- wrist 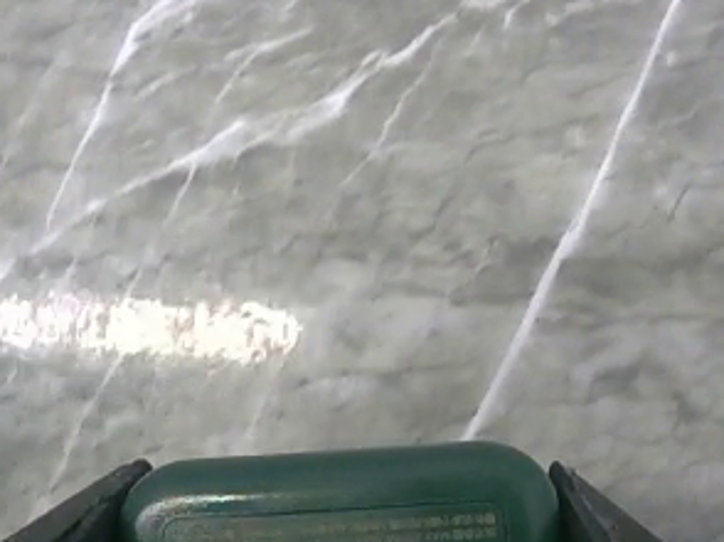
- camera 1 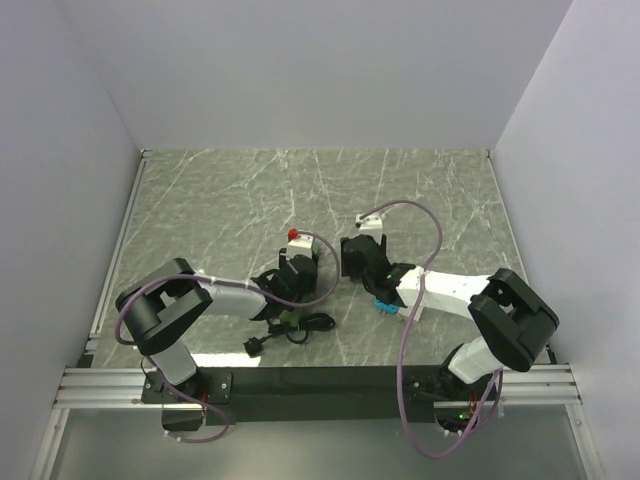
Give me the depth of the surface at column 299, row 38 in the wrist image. Relative to the camera, the surface at column 299, row 38 in the wrist image sits at a depth of 0.220 metres.
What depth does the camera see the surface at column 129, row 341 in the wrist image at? In camera coordinates, the surface at column 129, row 341 in the wrist image has a depth of 0.211 metres.
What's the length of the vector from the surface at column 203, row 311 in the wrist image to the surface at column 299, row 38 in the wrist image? From the surface at column 203, row 311 in the wrist image to the surface at column 299, row 38 in the wrist image it is 0.064 metres.
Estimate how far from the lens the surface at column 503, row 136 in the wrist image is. Looking through the camera, the surface at column 503, row 136 in the wrist image is about 0.213 metres away.
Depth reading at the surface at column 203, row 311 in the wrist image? Relative to the camera, the surface at column 203, row 311 in the wrist image sits at a depth of 0.211 metres.
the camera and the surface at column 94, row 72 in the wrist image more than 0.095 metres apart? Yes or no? Yes
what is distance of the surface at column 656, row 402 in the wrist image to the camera The depth of the surface at column 656, row 402 in the wrist image is 0.199 metres.
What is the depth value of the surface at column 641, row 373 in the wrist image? The camera is separated from the surface at column 641, row 373 in the wrist image by 0.201 metres.
